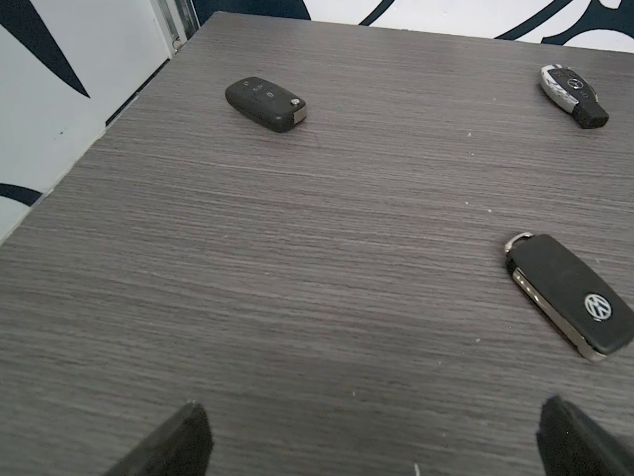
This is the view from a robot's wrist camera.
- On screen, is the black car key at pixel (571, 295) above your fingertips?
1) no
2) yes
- 2
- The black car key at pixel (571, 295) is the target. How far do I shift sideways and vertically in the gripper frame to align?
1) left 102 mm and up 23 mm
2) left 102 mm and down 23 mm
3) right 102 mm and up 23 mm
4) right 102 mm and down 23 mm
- 4
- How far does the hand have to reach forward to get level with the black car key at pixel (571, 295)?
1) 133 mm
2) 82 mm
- 2
